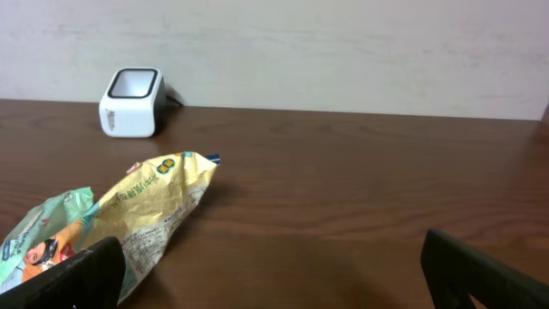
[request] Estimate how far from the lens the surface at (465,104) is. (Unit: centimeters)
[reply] That's 59.9 cm.
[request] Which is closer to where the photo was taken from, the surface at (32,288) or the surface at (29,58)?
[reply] The surface at (32,288) is in front.
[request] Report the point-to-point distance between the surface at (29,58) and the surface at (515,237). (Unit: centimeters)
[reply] Roughly 84.0 cm.
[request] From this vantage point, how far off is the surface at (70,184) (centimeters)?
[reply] Its depth is about 37.7 cm.
